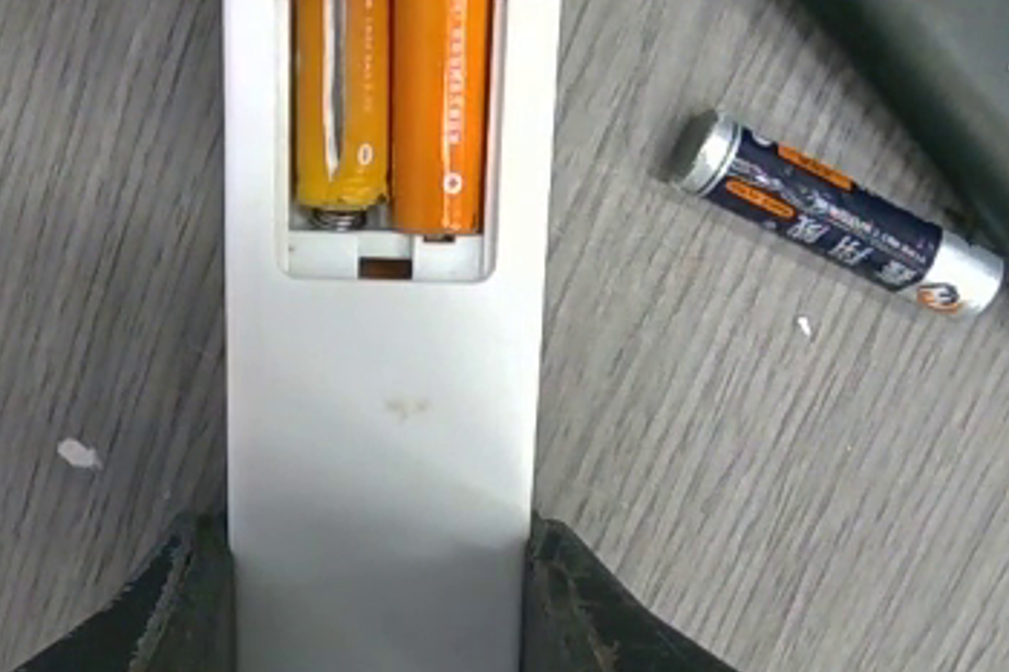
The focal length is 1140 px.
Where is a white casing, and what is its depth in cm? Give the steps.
Location: (381, 393)
Endpoints: (229, 327), (540, 327)
Apparent size = 540 − 229 = 311 px
Real size ≈ 3.4 cm
Distance from the camera = focal length × real size / apparent size = 1140 × 3.4 / 311 = 12.5 cm
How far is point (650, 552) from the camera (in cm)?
15.5
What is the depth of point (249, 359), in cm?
12.4
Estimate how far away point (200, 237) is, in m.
0.14
